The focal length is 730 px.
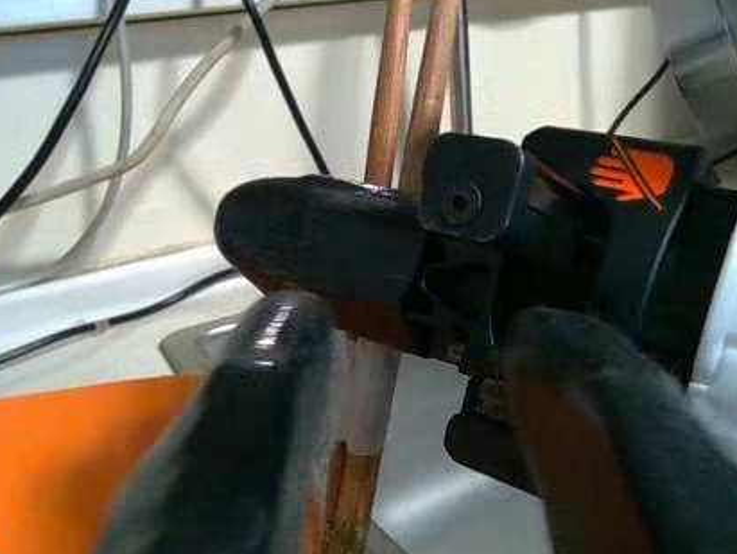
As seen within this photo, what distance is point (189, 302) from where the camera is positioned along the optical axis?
1.773 ft

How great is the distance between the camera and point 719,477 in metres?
0.064

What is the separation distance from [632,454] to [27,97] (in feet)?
1.615

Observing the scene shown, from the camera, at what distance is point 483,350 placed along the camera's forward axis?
118 millimetres

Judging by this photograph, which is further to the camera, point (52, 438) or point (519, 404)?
point (52, 438)

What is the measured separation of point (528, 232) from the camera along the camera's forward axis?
109 millimetres

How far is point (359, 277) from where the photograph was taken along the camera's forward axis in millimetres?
125

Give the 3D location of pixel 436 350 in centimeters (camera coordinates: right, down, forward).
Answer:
(1.1, 1.2, 12.2)

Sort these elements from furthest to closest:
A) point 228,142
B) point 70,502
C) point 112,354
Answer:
point 228,142 > point 112,354 > point 70,502

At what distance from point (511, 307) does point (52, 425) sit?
0.650ft

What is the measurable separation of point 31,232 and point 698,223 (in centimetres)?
48.2

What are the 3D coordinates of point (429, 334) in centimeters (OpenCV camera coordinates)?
(1.0, 1.0, 12.1)

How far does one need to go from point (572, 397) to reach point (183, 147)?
495 millimetres

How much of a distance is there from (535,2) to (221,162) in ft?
1.063

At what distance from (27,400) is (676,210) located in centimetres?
23.2

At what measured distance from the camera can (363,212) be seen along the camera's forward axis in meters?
0.127

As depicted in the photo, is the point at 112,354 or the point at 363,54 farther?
the point at 363,54

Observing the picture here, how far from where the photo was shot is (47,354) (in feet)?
1.569

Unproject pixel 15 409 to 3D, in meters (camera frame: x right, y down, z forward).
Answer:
(-0.126, 0.047, 0.256)

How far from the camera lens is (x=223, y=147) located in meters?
0.549

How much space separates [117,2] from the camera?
42.6 centimetres

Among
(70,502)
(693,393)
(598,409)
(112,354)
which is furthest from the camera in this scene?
(112,354)

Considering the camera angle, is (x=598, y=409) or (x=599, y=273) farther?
(x=599, y=273)
